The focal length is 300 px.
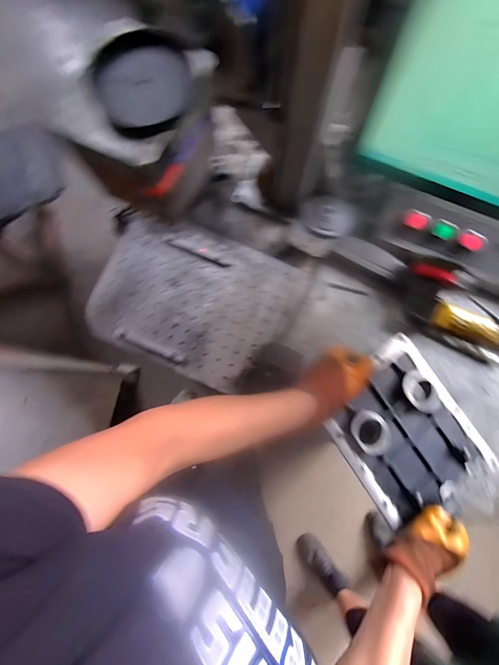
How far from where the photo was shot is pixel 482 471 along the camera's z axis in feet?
1.53

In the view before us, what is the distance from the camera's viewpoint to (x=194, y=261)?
22.26 inches

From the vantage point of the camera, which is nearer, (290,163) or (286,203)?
(290,163)

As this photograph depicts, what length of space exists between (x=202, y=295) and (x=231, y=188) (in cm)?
23.0

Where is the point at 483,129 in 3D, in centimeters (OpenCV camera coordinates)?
(24.8, -21.5, 31.3)

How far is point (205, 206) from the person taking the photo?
0.58m

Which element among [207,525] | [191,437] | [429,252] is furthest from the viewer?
[429,252]

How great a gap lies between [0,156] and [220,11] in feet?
3.36

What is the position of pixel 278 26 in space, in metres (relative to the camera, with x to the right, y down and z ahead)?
(0.030, -0.313, 0.303)

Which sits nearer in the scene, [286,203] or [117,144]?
[117,144]

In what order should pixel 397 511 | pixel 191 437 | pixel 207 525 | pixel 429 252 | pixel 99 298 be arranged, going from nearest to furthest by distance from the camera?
pixel 207 525 < pixel 191 437 < pixel 397 511 < pixel 429 252 < pixel 99 298

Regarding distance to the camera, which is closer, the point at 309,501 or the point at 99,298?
the point at 99,298

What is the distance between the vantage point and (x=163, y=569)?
18.8 centimetres

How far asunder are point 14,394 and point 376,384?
0.75 m

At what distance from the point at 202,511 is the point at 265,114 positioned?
0.72 metres

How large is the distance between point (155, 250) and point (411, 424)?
0.54m

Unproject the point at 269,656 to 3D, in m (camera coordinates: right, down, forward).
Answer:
(0.013, 0.207, 0.189)

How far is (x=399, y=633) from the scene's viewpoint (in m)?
0.34

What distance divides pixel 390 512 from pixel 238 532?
0.36m

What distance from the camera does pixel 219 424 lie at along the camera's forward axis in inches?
13.16

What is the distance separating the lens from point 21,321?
1244mm

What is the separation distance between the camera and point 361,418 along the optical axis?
44.6cm

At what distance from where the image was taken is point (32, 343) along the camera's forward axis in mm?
1252
